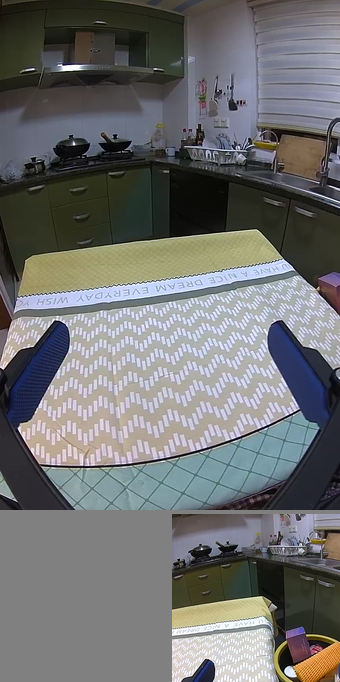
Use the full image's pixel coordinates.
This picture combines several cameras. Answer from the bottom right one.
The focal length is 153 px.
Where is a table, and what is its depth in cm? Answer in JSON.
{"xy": [182, 654], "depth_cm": 36.9}
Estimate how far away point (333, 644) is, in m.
0.38
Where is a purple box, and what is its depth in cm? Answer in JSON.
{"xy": [298, 644], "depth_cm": 40.3}
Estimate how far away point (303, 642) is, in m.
0.40
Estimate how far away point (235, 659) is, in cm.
35.8
